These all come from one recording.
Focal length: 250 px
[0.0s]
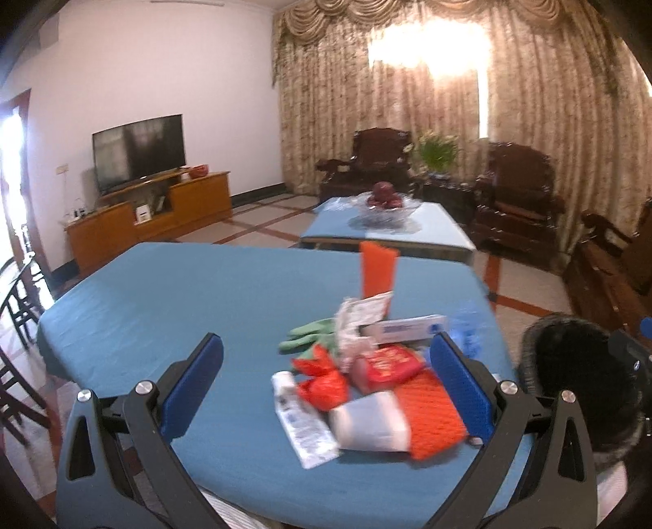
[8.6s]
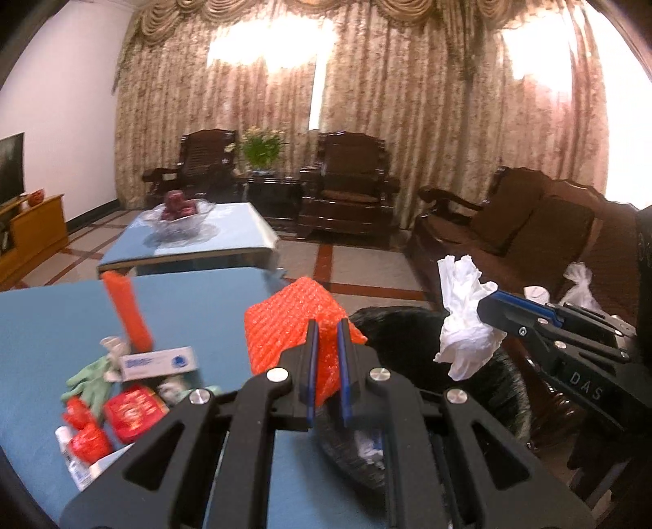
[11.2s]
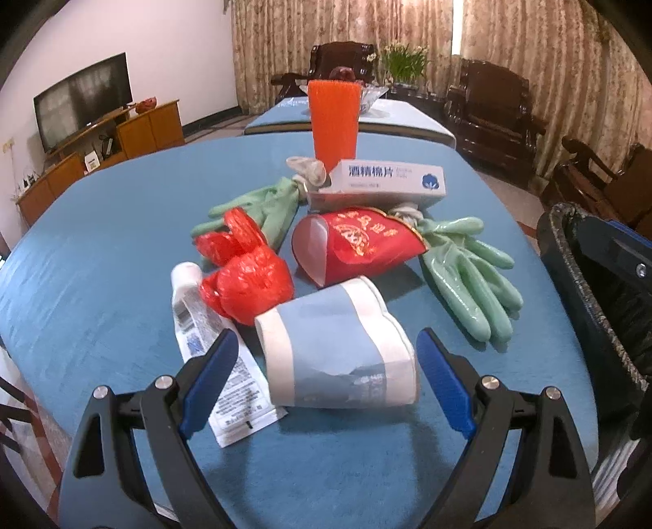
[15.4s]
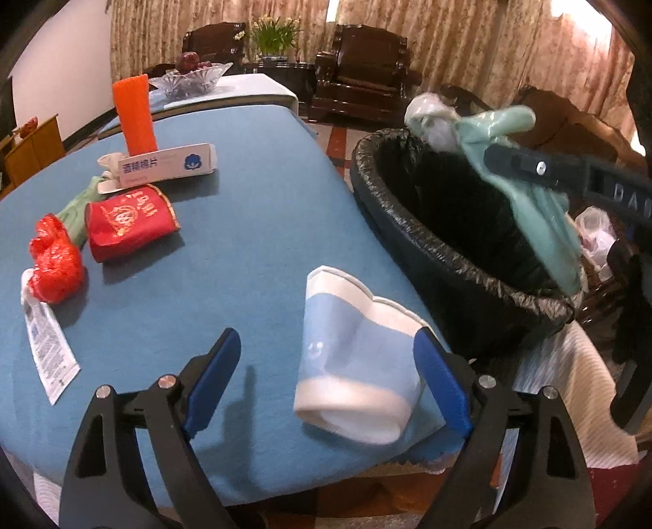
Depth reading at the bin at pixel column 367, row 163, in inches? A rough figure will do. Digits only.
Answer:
9
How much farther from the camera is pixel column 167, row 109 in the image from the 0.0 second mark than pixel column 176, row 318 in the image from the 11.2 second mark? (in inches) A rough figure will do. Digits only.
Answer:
74
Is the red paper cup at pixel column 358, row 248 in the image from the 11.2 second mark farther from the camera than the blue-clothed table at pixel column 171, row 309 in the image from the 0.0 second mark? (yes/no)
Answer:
no
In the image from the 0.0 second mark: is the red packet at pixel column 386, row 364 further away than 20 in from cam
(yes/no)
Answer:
no
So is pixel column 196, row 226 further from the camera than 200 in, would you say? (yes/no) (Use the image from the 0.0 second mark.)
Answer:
no
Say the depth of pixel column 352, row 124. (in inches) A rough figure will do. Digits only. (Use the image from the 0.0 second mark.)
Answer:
113
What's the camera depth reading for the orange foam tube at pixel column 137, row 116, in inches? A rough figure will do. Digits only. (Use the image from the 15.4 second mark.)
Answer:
7
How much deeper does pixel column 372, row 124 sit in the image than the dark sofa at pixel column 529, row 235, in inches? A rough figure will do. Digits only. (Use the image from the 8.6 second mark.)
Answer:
47
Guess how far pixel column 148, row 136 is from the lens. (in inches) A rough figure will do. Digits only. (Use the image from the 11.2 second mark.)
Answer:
73
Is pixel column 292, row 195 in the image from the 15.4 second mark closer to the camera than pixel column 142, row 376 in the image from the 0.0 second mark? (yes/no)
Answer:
yes
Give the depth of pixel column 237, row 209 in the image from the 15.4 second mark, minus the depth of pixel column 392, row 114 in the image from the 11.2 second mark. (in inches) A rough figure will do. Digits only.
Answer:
-17
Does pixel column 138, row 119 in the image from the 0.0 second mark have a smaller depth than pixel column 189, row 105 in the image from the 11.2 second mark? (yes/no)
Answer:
yes
